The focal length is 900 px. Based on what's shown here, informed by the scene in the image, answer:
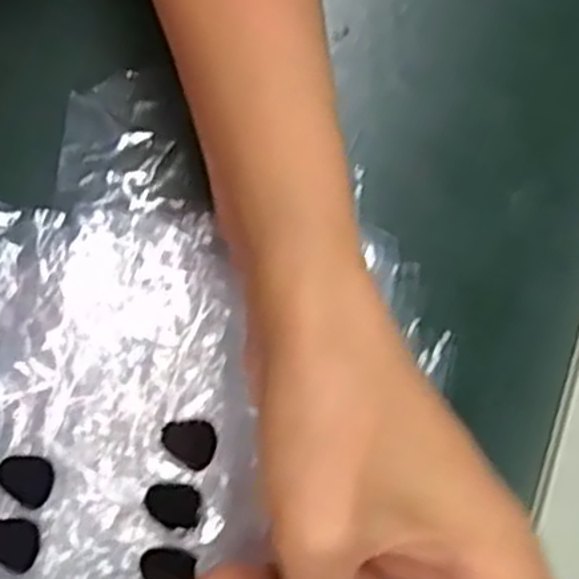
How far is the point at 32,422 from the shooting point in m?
0.28

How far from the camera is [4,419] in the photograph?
0.907 feet

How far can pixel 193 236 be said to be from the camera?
298 millimetres

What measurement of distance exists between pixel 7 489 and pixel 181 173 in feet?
0.39

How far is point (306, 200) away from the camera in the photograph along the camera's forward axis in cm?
21.9

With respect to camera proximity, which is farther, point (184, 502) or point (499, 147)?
point (499, 147)

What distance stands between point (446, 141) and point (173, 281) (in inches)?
4.43

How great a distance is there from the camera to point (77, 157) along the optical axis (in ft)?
0.99

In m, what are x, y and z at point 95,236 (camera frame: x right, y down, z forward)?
(-0.065, -0.018, 0.293)

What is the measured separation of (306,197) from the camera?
0.718ft

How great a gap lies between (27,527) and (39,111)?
0.14m

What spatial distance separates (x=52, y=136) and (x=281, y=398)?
14.7 centimetres

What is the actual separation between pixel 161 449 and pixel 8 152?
11.5cm

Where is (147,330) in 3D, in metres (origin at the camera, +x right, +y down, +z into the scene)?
(-0.046, 0.013, 0.284)

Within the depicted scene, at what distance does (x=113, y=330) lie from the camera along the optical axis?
0.28 meters

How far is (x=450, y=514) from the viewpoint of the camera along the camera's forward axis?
0.676 feet

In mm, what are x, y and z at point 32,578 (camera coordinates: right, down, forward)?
(-77, 86, 263)

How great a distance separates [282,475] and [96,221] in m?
0.13

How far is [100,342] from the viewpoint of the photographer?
28.3 cm
